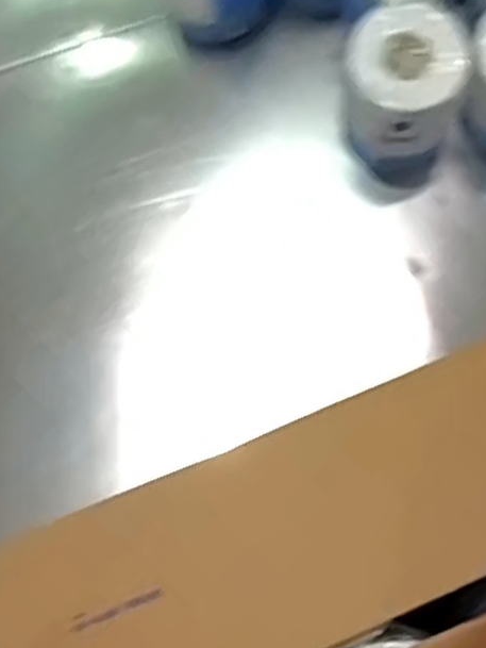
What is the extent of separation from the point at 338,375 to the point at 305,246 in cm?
13.0

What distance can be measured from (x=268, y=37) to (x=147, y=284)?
0.27 m

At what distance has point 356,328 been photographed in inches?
31.62

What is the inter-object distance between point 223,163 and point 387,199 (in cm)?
16.3

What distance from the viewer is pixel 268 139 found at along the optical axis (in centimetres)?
82.3

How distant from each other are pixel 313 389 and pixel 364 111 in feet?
0.86

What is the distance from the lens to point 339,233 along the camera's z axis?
81.1 centimetres

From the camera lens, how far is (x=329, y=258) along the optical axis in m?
0.81

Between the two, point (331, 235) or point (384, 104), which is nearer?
point (384, 104)

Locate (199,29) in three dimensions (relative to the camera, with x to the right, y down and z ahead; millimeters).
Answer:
(-39, -280, 829)

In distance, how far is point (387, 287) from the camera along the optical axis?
79.7 cm

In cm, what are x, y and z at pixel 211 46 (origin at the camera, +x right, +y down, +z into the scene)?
(-2.8, -26.8, 84.0)

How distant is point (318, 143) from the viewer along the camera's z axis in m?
0.81

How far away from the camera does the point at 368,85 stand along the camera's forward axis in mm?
689

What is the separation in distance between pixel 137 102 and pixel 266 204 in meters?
0.16

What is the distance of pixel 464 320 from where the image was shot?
0.77 m

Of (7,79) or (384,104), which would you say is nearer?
(384,104)

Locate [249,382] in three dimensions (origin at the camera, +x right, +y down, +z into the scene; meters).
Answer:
(0.008, 0.058, 0.812)

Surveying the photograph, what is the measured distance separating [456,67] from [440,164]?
0.350 feet

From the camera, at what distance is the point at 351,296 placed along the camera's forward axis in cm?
80.9
